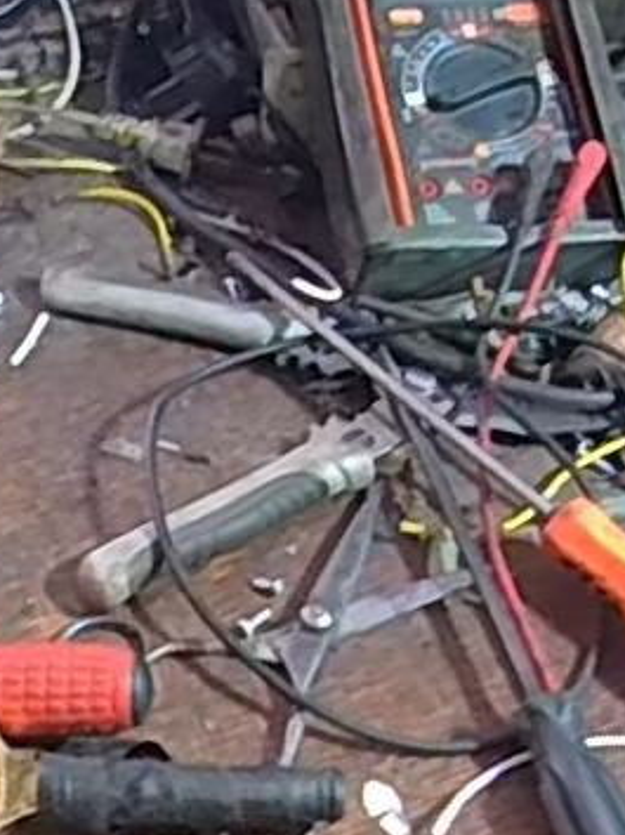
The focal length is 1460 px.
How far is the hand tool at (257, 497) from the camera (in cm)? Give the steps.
Opposite edges: (77, 589), (393, 429)
Physical size across the line of sight ≈ 10.9 cm
Apparent size = √((393 − 77)² + (589 − 429)²) = 354 px
Depth = focal length × physical size ÷ apparent size = 1460 × 10.9 ÷ 354 = 45.0 cm
